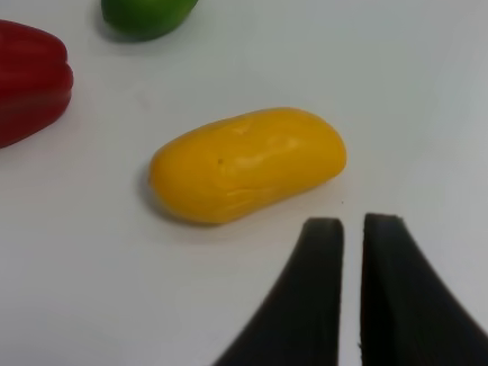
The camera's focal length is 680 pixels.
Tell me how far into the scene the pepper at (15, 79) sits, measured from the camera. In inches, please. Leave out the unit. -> 15.3
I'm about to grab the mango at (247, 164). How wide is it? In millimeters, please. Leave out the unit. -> 55
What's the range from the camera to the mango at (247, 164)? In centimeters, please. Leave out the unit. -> 37.0
